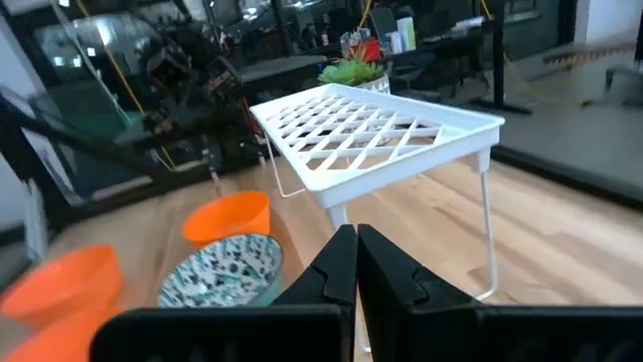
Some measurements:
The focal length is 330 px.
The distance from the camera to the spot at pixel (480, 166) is 23 centimeters.
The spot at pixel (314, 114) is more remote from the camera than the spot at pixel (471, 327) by 37 centimeters.
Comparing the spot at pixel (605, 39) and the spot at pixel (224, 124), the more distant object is the spot at pixel (605, 39).
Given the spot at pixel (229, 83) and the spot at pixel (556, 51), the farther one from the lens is the spot at pixel (556, 51).
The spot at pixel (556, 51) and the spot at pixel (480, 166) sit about 575 centimeters from each other.
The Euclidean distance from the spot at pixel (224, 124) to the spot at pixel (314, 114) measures 35 centimeters.
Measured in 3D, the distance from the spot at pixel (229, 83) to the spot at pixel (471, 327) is 55 centimeters.
